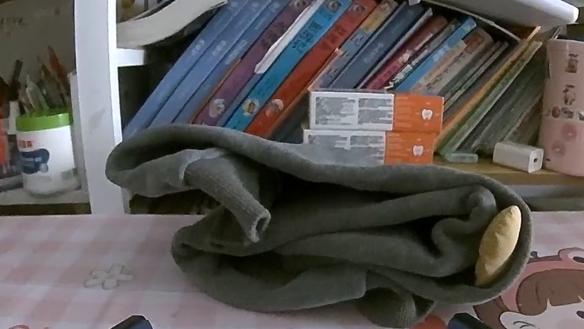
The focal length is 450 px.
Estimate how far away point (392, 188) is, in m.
0.260
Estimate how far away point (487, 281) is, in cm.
24.2
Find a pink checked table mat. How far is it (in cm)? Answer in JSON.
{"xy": [0, 294], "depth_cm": 28.4}
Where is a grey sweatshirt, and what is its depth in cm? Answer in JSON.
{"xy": [331, 233], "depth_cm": 27.2}
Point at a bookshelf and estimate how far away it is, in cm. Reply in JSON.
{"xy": [361, 76], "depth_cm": 51.1}
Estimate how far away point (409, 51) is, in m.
0.497
